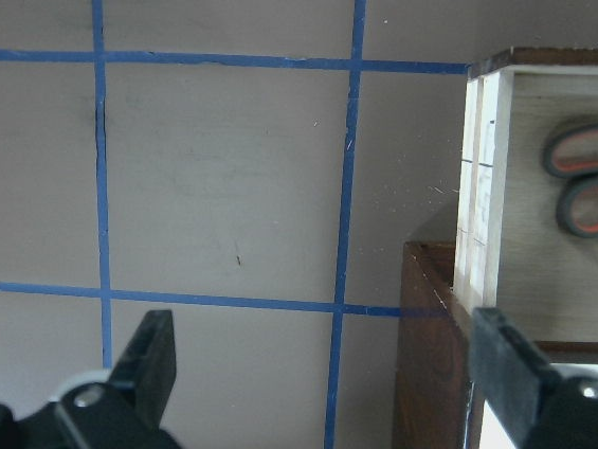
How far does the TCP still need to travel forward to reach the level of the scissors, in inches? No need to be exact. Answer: 7
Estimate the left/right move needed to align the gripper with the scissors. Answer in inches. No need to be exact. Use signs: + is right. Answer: 7
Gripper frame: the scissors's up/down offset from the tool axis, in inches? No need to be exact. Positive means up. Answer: 1
